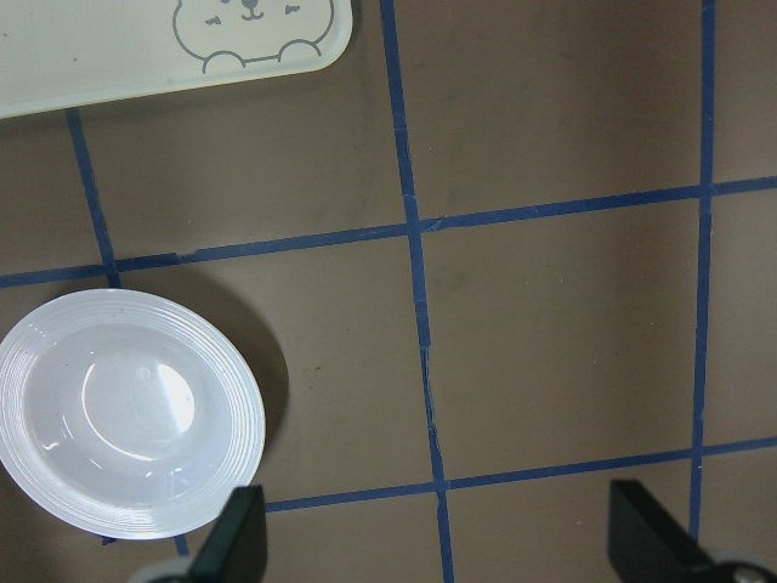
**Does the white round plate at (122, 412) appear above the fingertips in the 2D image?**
Yes.

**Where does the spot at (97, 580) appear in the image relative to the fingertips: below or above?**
Below.

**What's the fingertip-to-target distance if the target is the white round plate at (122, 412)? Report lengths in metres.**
Approximately 0.402 metres.

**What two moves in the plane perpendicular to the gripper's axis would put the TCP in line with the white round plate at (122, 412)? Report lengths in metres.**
Left by 0.242 metres, down by 0.080 metres.

